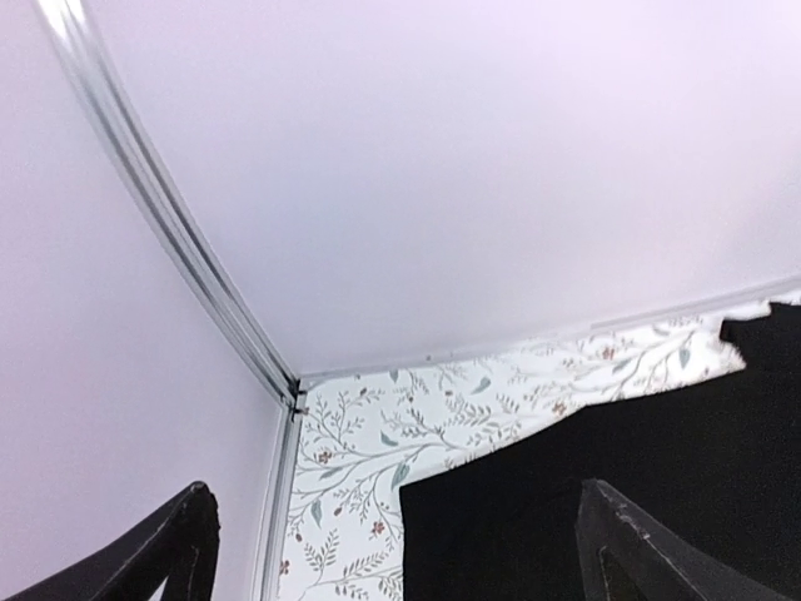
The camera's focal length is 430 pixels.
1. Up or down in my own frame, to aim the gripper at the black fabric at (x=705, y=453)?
down
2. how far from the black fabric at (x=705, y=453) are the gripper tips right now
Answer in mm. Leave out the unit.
392
